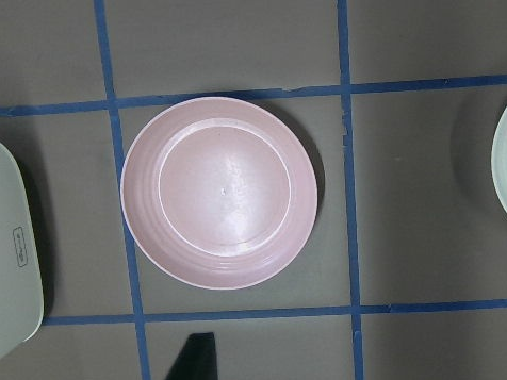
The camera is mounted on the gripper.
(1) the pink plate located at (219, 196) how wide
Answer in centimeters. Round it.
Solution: 20
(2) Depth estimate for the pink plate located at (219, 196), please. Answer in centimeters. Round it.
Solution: 53
